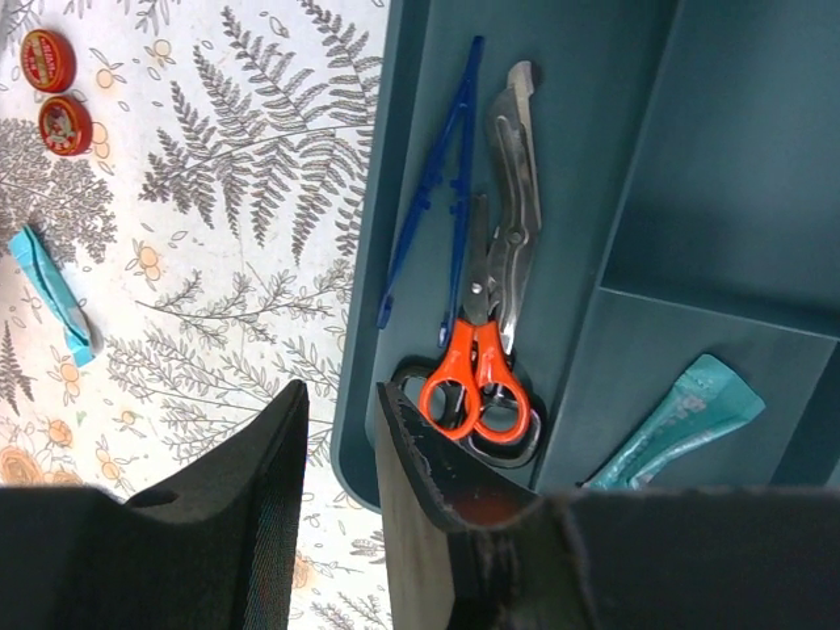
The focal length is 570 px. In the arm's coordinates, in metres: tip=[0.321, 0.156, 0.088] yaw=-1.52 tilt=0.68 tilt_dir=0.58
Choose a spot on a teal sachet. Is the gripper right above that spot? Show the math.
Teal sachet: pixel (676, 420)
Where the gripper would land: (423, 309)
Offset right in the picture ≈ 0.093 m
Offset up in the picture ≈ -0.030 m
Picture right, in the arm's axes = (cos(yaw), sin(yaw)) = (cos(-1.52), sin(-1.52)) = (0.051, -0.999)
Picture up, in the arm's axes = (-sin(yaw), cos(yaw)) = (0.999, 0.051)
Move = offset right * picture right + offset up * picture up = 0.093 * (0.051, -0.999) + (-0.030) * (0.999, 0.051) = (-0.025, -0.094) m
Goal = tip + move = (0.321, 0.156) + (-0.025, -0.094) = (0.296, 0.062) m
Length of the move = sqrt((-0.025)^2 + (-0.094)^2) = 0.097 m
Lined up (within 0.02 m)? 0.097 >= 0.02, so no
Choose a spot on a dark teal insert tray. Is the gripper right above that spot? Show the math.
Dark teal insert tray: pixel (754, 158)
Where the gripper would land: (423, 309)
Offset right in the picture ≈ 0.100 m
Offset up in the picture ≈ 0.058 m
Picture right, in the arm's axes = (cos(yaw), sin(yaw)) = (cos(-1.52), sin(-1.52)) = (0.051, -0.999)
Picture up, in the arm's axes = (-sin(yaw), cos(yaw)) = (0.999, 0.051)
Move = offset right * picture right + offset up * picture up = 0.100 * (0.051, -0.999) + 0.058 * (0.999, 0.051) = (0.063, -0.097) m
Goal = tip + move = (0.321, 0.156) + (0.063, -0.097) = (0.384, 0.059) m
Length of the move = sqrt(0.063^2 + (-0.097)^2) = 0.116 m
Lined up (within 0.02 m)? 0.116 >= 0.02, so no
